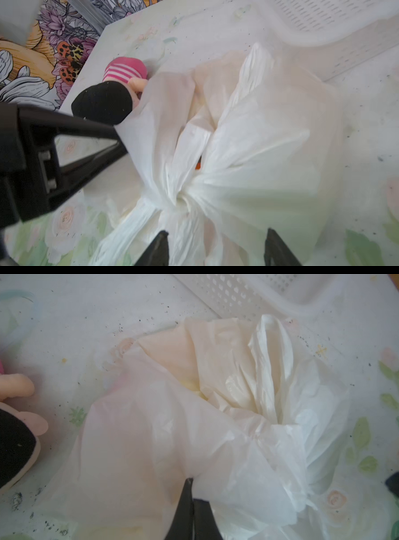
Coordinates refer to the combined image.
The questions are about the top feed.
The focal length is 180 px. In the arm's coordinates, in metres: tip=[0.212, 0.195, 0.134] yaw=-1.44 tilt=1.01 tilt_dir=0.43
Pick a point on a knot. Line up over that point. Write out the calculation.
Knot: pixel (183, 199)
Going straight down, the gripper lands at: (265, 237)
Offset right in the image ≈ -0.029 m
Offset up in the image ≈ 0.023 m
Image right, in the arm's axes = (cos(yaw), sin(yaw)) = (cos(-1.44), sin(-1.44)) = (0.130, -0.991)
Image up, in the arm's axes = (-sin(yaw), cos(yaw)) = (0.991, 0.130)
Move = offset right × image right + offset up × image up = -0.029 × (0.130, -0.991) + 0.023 × (0.991, 0.130) = (0.019, 0.032) m
Goal = tip + move = (0.212, 0.195) + (0.019, 0.032) = (0.231, 0.227) m
Length of the move = √(0.019² + 0.032²) = 0.037 m
Lined up to begin with (within 0.02 m)? 0.037 ≥ 0.02, so no
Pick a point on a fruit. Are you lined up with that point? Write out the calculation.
Fruit: pixel (199, 164)
Going straight down, the gripper lands at: (265, 237)
Offset right in the image ≈ -0.016 m
Offset up in the image ≈ 0.044 m
Image right, in the arm's axes = (cos(yaw), sin(yaw)) = (cos(-1.44), sin(-1.44)) = (0.130, -0.991)
Image up, in the arm's axes = (-sin(yaw), cos(yaw)) = (0.991, 0.130)
Move = offset right × image right + offset up × image up = -0.016 × (0.130, -0.991) + 0.044 × (0.991, 0.130) = (0.042, 0.022) m
Goal = tip + move = (0.212, 0.195) + (0.042, 0.022) = (0.254, 0.217) m
Length of the move = √(0.042² + 0.022²) = 0.047 m
Lined up (within 0.02 m)? 0.047 ≥ 0.02, so no
